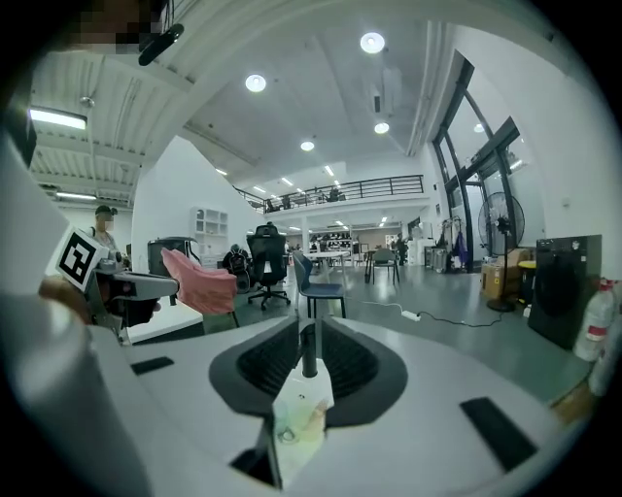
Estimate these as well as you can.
<question>From this vantage point, how far off is point (216,225)?
[A] 2.16 meters [B] 3.27 meters</question>
<answer>B</answer>
<question>If you stretched a string from point (376,170) straight to point (310,218), how long would it be?
[A] 3.57 meters [B] 7.80 meters</question>
<answer>A</answer>
<question>Taking point (210,229) as the closer one, how much farther is point (376,170)?
[A] 4.88 meters [B] 2.32 meters [C] 0.52 meters [D] 1.10 meters</question>
<answer>B</answer>
<question>Verify: point (199,166) has smaller depth from the camera than point (310,218).
[A] Yes [B] No</question>
<answer>A</answer>
<question>Report the depth value at point (230,205).
[A] 2.22 meters [B] 1.30 meters [C] 0.76 meters [D] 3.79 meters</question>
<answer>D</answer>
<question>So how far away from us is point (252,129) in this picture?
[A] 1.11 meters [B] 9.36 meters [C] 4.60 meters [D] 2.26 meters</question>
<answer>C</answer>
